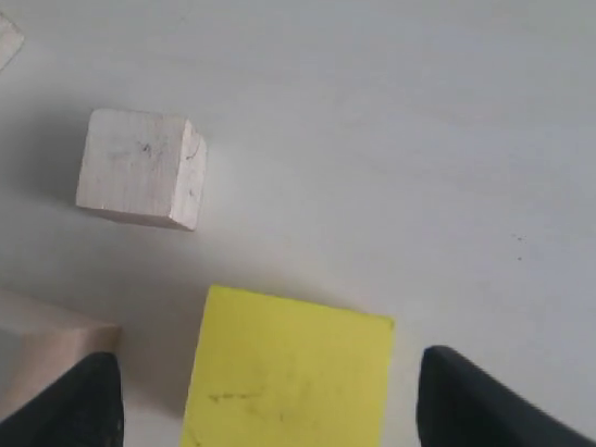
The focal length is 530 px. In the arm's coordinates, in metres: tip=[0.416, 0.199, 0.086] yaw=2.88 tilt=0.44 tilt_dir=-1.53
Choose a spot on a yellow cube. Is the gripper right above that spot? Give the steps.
Yellow cube: pixel (288, 394)
Spot straight below the gripper: (287, 357)
Error right in the picture: about 0.000 m
Error up in the picture: about -0.011 m
Picture right, in the arm's axes = (cos(yaw), sin(yaw)) = (cos(2.88), sin(2.88)) = (-0.966, 0.259)
Picture up, in the arm's axes = (-sin(yaw), cos(yaw)) = (-0.259, -0.966)
Move = error right * picture right + error up * picture up = 0.000 * (-0.966, 0.259) + (-0.011) * (-0.259, -0.966) = (0.003, 0.011) m
New position = tip + move = (0.416, 0.199) + (0.003, 0.011) = (0.419, 0.210) m
Distance to move = sqrt(0.003^2 + 0.011^2) = 0.011 m
Lined up (within 0.02 m)? 0.011 < 0.02, so yes
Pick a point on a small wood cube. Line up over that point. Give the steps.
Small wood cube: pixel (146, 160)
Spot straight below the gripper: (287, 357)
Error right in the picture: about -0.058 m
Error up in the picture: about 0.068 m
Picture right, in the arm's axes = (cos(yaw), sin(yaw)) = (cos(2.88), sin(2.88)) = (-0.966, 0.259)
Picture up, in the arm's axes = (-sin(yaw), cos(yaw)) = (-0.259, -0.966)
Move = error right * picture right + error up * picture up = -0.058 * (-0.966, 0.259) + 0.068 * (-0.259, -0.966) = (0.038, -0.081) m
New position = tip + move = (0.416, 0.199) + (0.038, -0.081) = (0.454, 0.118) m
Distance to move = sqrt(0.038^2 + (-0.081)^2) = 0.089 m
Lined up before moving (within 0.02 m)? 0.089 >= 0.02, so no
